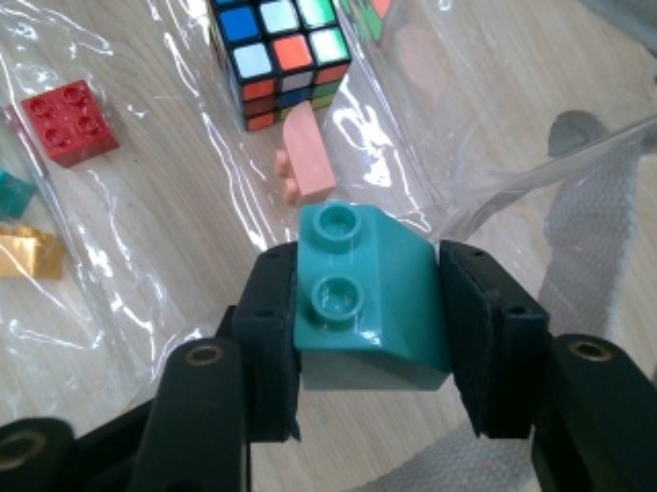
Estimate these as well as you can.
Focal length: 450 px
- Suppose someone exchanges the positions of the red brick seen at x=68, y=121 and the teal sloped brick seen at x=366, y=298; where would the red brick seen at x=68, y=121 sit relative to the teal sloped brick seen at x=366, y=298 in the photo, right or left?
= right
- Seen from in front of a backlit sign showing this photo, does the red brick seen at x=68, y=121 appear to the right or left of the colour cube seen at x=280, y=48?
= left
